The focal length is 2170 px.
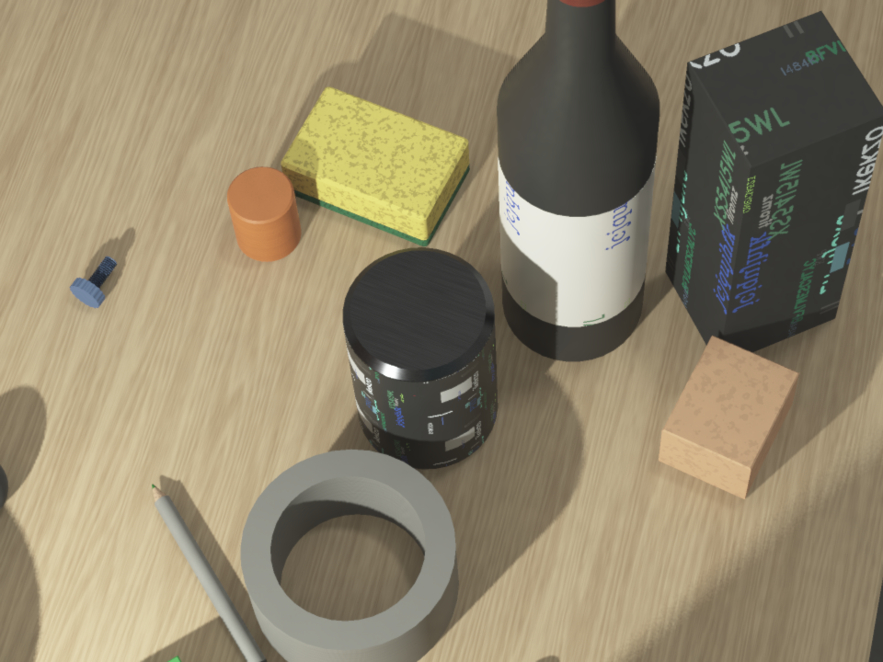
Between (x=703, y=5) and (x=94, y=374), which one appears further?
(x=703, y=5)

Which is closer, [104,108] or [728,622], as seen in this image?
[728,622]

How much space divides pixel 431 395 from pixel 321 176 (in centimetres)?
18.5

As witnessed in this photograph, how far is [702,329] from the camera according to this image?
1153mm

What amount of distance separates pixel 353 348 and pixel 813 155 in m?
0.236

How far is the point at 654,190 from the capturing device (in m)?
1.204

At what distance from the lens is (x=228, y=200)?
1.162 metres

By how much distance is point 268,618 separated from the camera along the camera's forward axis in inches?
41.10

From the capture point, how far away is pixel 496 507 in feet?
3.670

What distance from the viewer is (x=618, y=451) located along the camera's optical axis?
1131mm

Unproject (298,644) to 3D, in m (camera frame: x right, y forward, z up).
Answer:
(-0.069, 1.045, -0.151)

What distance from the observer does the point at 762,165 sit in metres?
0.979

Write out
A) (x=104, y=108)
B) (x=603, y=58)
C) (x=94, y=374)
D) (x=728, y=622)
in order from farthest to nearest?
(x=104, y=108), (x=94, y=374), (x=728, y=622), (x=603, y=58)

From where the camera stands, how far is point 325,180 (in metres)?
1.181

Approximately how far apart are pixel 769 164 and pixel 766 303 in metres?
0.143

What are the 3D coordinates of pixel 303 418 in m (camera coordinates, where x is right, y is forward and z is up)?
(-0.073, 1.147, -0.046)

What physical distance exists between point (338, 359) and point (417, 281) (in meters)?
0.121
